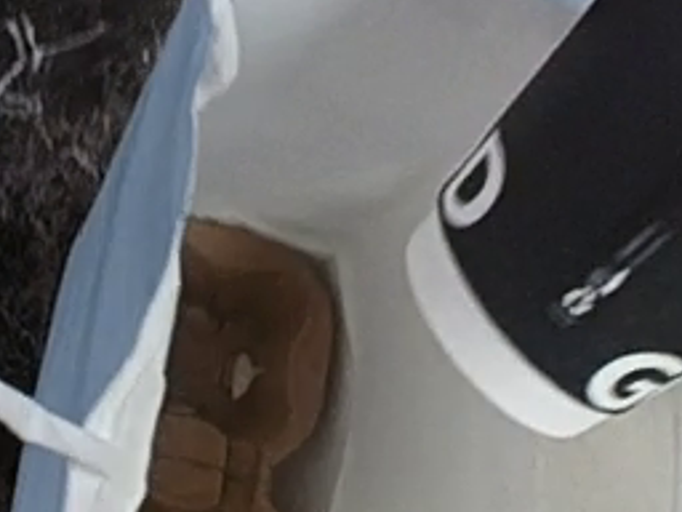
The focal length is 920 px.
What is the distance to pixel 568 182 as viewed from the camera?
0.163m

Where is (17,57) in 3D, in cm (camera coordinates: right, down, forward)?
(-16.7, -10.0, 44.3)

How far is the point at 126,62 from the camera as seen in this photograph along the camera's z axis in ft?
1.524

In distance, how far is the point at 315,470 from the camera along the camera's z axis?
385mm

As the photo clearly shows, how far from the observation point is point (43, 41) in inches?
17.77

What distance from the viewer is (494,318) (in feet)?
0.576

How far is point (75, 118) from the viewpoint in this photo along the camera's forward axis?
1.455 ft

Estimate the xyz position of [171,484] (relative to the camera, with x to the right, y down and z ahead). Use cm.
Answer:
(-6.8, 9.5, 36.5)

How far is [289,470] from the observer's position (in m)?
0.386

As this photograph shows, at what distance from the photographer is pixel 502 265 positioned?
17.3cm

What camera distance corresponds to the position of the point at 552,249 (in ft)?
0.544
